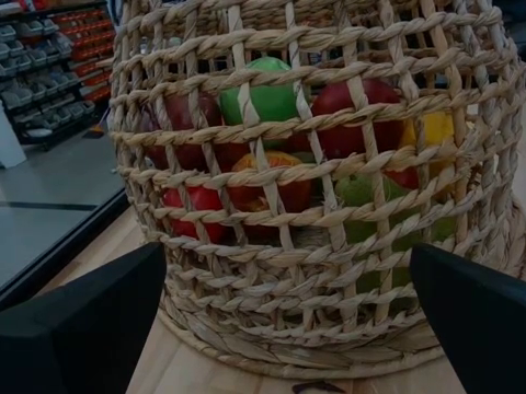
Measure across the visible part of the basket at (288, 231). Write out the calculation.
Actual size ≈ 25.0 cm
Opposite edges: (126, 189), (511, 189)
Size in pixels = 511 − 126 = 385 px
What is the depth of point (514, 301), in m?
0.070
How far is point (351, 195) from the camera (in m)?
0.184
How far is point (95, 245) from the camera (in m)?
0.425
